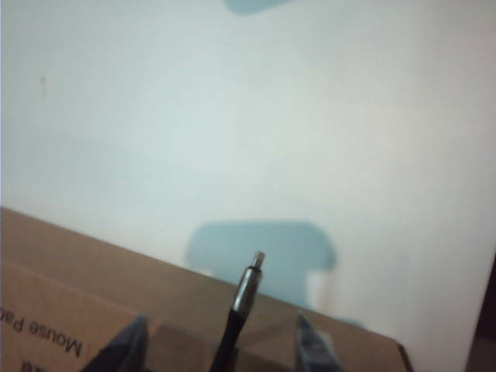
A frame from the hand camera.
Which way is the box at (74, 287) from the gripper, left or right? Should be left.
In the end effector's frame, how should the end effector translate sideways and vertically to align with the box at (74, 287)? It's 7.3 cm left and 3.8 cm down.
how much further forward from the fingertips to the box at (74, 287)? 5.3 cm ahead.
